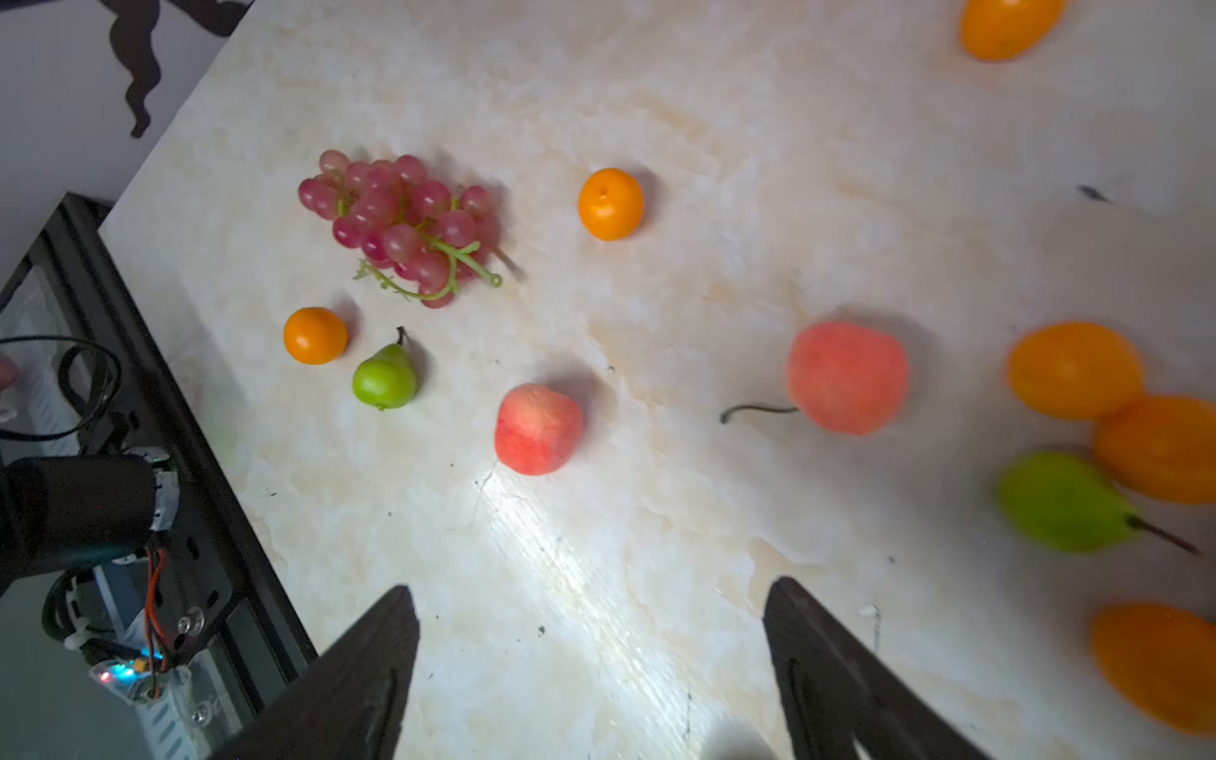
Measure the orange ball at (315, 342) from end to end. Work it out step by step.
True size ≈ 3.2 cm
Endpoints: (315, 307), (315, 364)
Apparent size = 364 - 307 = 57 px
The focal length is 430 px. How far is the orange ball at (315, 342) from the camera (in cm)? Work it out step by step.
Distance from the camera = focal length · true size / apparent size = 430 · 3.2 / 57 = 24.1 cm
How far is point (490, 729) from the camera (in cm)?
21.0
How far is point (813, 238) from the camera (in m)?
0.198
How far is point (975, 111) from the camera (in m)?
0.185
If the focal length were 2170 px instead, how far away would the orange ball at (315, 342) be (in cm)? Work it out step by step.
Distance from the camera = focal length · true size / apparent size = 2170 · 3.2 / 57 = 121.8 cm
